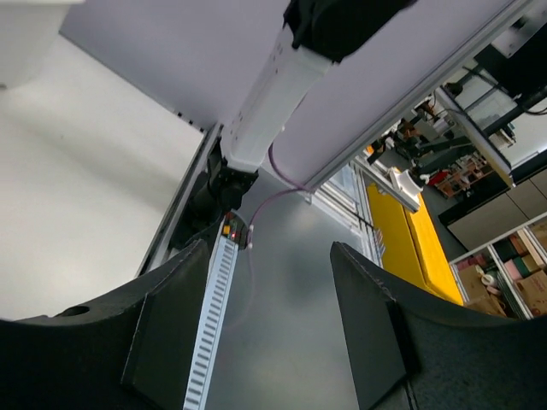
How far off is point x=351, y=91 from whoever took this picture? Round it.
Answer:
30 inches.
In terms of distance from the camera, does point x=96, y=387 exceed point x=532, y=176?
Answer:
No.
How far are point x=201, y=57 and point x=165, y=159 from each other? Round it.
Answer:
10 inches.
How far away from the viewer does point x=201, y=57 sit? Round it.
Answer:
28 inches.
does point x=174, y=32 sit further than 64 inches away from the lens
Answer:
No.
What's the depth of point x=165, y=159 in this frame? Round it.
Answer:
25 inches.
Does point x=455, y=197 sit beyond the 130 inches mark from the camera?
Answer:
Yes.
